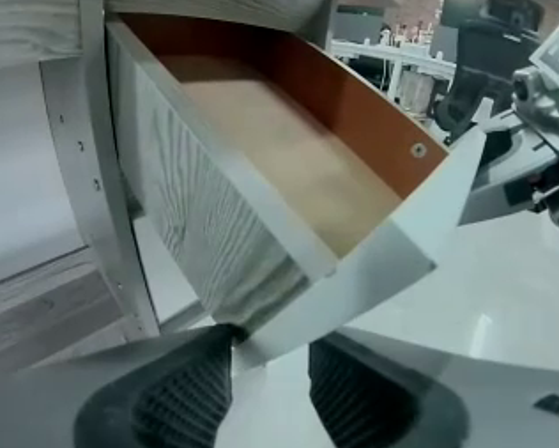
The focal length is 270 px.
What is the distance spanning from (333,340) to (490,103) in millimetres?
1695

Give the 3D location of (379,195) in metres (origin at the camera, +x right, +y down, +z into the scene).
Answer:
(0.082, -0.022, 0.209)

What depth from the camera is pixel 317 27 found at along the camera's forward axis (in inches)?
8.64

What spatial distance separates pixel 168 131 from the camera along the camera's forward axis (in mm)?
89

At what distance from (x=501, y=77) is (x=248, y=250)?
66.93 inches

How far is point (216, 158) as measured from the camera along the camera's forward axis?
0.254 ft

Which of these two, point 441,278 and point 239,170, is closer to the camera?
point 239,170

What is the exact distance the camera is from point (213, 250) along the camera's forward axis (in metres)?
0.098

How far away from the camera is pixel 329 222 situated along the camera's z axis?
0.578 ft

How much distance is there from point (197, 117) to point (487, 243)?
1.298 m

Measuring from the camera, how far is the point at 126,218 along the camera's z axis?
0.535 ft

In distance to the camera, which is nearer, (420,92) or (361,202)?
(361,202)

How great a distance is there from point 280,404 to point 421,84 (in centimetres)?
231.4

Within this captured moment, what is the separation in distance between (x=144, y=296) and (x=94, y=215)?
3.34 inches

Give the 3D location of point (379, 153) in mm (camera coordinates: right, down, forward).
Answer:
(86, -60, 215)

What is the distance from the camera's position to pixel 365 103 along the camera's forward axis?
0.206 m

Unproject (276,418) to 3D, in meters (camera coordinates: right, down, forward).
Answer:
(-0.004, 0.389, 0.474)

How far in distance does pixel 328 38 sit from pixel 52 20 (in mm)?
230

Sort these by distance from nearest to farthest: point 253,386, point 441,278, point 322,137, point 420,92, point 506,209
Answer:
point 506,209, point 322,137, point 253,386, point 441,278, point 420,92

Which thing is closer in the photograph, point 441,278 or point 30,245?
point 30,245

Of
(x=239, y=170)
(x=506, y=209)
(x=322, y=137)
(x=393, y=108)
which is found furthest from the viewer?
(x=322, y=137)

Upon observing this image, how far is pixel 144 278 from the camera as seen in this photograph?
0.655ft

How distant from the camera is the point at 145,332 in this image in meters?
0.236
